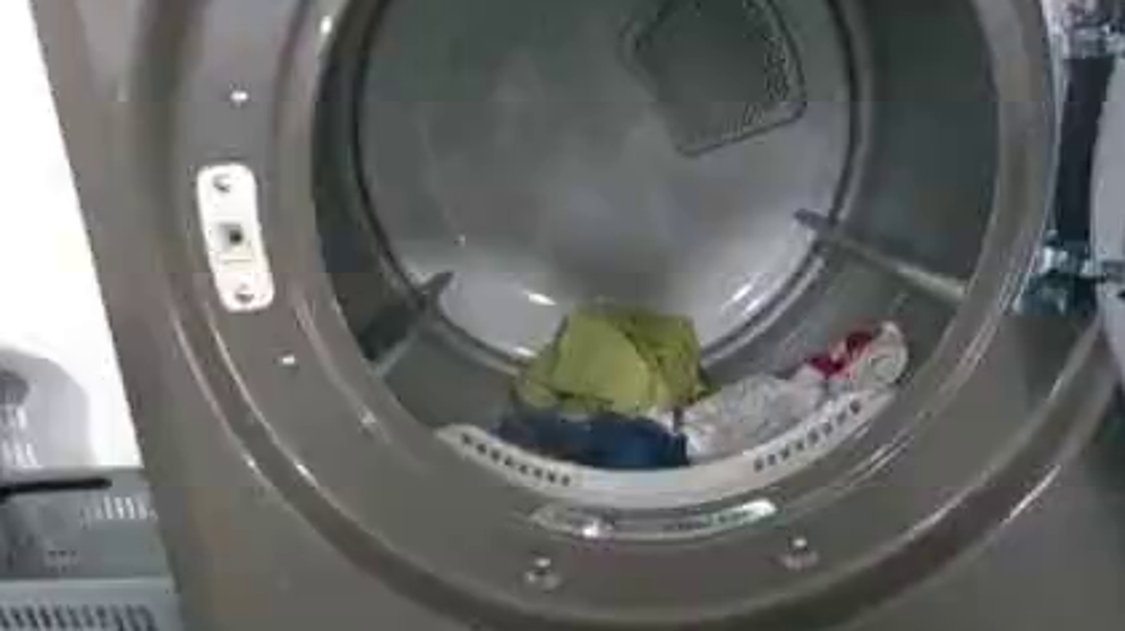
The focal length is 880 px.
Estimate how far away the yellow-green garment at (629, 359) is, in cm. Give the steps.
Physical span ≈ 2.2 cm
Opposite edges: (535, 359), (698, 359)
Span in the image = 698 − 535 = 163 px
Distance = focal length × physical span / span in the image = 880 × 2.2 / 163 = 11.9 cm
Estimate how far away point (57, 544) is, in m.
0.117
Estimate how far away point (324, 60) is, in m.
0.053
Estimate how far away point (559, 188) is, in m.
0.119
